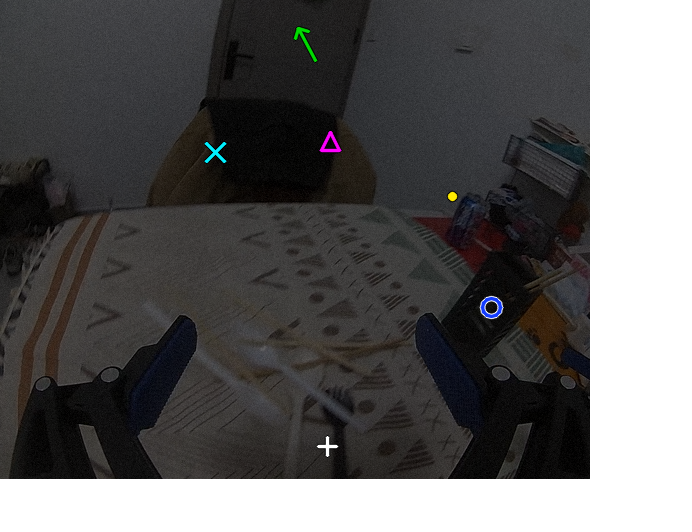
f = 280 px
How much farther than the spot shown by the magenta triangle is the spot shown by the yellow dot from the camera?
39.2 cm

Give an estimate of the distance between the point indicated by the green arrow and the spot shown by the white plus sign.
177.1 cm

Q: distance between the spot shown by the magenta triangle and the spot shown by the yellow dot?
69.2 cm

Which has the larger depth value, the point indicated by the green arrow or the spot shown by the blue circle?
the point indicated by the green arrow

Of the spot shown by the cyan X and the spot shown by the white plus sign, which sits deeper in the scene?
the spot shown by the cyan X

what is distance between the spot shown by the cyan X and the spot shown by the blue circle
53.6 cm

